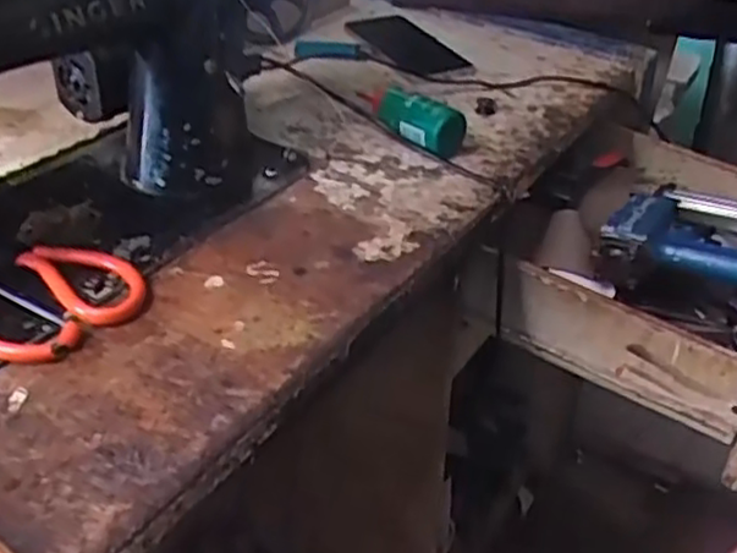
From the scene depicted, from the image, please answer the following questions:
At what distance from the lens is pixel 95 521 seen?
0.404 meters

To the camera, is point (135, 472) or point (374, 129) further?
point (374, 129)

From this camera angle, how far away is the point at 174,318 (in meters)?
0.532

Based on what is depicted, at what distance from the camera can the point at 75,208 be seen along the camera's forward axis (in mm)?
628

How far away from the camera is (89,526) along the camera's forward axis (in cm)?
40.1

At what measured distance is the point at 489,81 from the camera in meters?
0.839

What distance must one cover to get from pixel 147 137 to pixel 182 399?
24.9cm

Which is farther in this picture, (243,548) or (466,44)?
(243,548)

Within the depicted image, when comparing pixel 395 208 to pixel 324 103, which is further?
pixel 324 103

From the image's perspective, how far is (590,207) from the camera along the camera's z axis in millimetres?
797

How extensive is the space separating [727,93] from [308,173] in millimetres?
1338

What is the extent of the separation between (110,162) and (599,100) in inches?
18.72

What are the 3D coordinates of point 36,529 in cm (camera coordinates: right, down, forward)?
(-15.5, 11.9, 40.1)

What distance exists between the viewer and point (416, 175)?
68.6 cm

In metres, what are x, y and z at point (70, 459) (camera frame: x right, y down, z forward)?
(-0.151, 0.094, 0.435)

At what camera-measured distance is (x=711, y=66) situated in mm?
1575

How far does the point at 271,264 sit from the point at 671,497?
0.993m

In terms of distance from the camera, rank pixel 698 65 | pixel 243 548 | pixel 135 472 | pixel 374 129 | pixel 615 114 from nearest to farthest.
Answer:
pixel 135 472, pixel 374 129, pixel 615 114, pixel 243 548, pixel 698 65

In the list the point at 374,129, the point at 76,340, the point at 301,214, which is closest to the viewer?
the point at 76,340

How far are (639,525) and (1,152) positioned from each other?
1051 millimetres

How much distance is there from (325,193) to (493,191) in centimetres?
13.6

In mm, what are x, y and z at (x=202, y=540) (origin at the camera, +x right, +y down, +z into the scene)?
(-220, 354, 1113)

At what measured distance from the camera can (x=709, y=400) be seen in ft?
2.144
